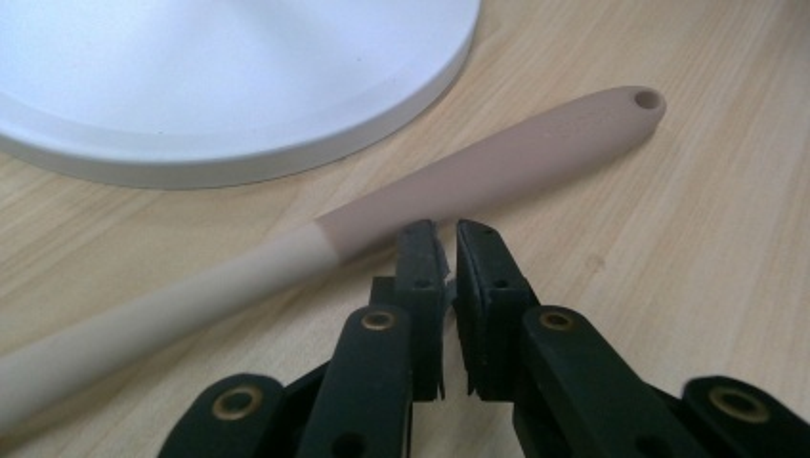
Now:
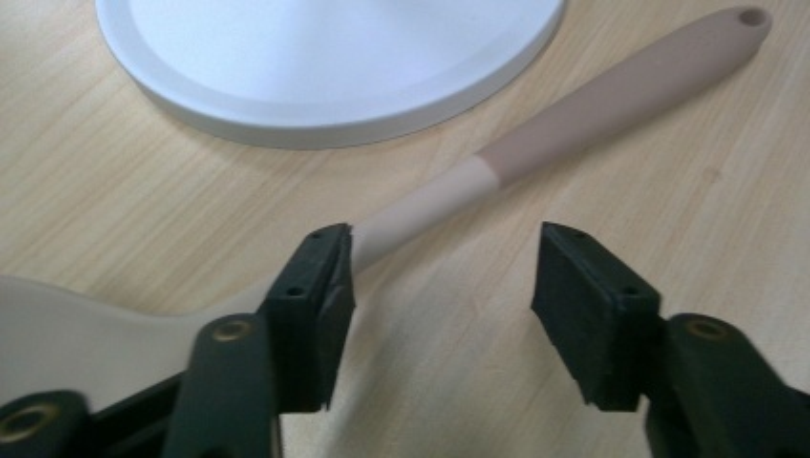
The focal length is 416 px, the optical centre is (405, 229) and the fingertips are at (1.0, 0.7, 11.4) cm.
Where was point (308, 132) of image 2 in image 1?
[132, 168]
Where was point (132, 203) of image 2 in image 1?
out of view
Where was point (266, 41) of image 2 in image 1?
[111, 53]
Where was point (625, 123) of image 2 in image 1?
[506, 196]
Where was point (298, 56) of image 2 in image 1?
[146, 76]
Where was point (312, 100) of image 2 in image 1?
[145, 129]
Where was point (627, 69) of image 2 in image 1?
[514, 136]
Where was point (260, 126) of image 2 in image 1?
[71, 155]
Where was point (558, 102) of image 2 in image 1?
[434, 164]
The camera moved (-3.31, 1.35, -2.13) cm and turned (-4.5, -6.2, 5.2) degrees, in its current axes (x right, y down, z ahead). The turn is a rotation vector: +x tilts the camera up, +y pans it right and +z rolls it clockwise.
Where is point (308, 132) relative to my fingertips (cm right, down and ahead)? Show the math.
Match in image 1: (132, 168)
Lens distortion: small
Without the rotation = (132, 168) rotated by (4.5, 6.2, -5.2) degrees = (184, 161)
Shift in x = 184 − 308 = -124 px
Pixels from centre = 184 − 405 = -221 px
Depth = (focal length × move right − pixels from centre × move ahead) / shift = (416 × (-3.31) − (-221) × (-2.13)) / (-124) = (-1376.96 − 470.73) / (-124) = -1847.69 / (-124) = 14.9 cm
Right of the camera = (x − centre x) × depth / focal length = (308 − 405) × 14.9 / 416 = -3.5 cm
Down from the camera = (y − centre y) × depth / focal length = (132 − 229) × 14.9 / 416 = -3.5 cm
Offset = (right, down, depth) − fingertips = (-3.5, -3.5, 14.9) − (1.0, 0.7, 11.4) = (-4.5, -4.2, 3.5) cm
Between the fingers? no
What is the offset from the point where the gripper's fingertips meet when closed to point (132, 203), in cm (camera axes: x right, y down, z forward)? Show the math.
Match in image 1: out of view, so can't triangulate
Estimated depth ≈ 14.4 cm
Right of the camera = (x − centre x) × depth / focal length = (132 − 405) × 14.4 / 416 = -9.5 cm
Down from the camera = (y − centre y) × depth / focal length = (203 − 229) × 14.4 / 416 = -0.9 cm
Offset = (right, down, depth) − fingertips = (-9.5, -0.9, 14.4) − (1.0, 0.7, 11.4) = (-10.5, -1.6, 3.0) cm
Between the fingers? no
